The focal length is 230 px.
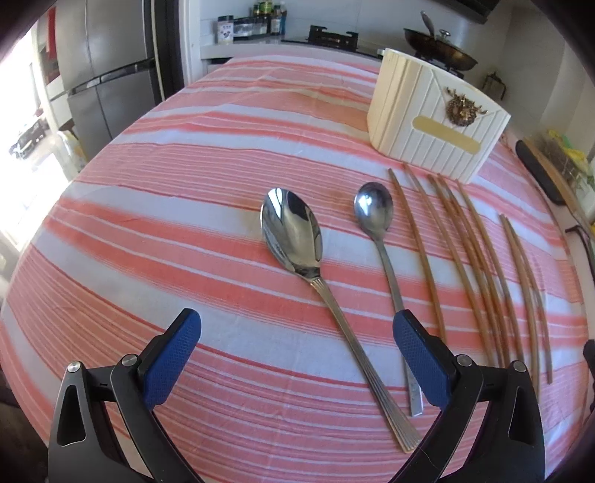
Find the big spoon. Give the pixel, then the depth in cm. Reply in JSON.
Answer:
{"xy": [298, 238], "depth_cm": 14.8}

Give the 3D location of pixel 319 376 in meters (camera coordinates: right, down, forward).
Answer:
(0.014, 0.075, 0.116)

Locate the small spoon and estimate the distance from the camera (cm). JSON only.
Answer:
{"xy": [376, 216], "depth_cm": 17.1}

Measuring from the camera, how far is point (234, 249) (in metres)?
0.158

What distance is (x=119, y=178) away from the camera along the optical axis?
19.2 centimetres

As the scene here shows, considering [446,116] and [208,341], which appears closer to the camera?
[208,341]

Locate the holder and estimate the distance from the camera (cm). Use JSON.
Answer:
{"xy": [435, 123], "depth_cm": 19.1}

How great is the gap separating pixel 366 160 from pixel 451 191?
108 mm

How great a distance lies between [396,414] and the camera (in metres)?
0.101

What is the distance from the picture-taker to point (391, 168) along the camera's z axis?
0.232 metres

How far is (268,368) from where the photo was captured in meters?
0.116

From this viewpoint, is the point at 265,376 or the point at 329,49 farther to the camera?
the point at 329,49

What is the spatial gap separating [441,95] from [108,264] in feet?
1.134

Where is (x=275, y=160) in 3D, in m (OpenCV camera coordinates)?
(-0.020, -0.085, 0.218)

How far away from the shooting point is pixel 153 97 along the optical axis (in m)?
0.608

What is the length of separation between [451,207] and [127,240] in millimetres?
314

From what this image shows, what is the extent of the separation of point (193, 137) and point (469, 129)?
0.325 meters

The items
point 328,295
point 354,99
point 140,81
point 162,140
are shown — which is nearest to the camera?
point 328,295

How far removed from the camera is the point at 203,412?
9.6 centimetres

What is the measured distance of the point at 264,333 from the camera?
0.128m

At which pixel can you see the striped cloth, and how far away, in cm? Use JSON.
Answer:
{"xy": [156, 208], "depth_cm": 17.3}
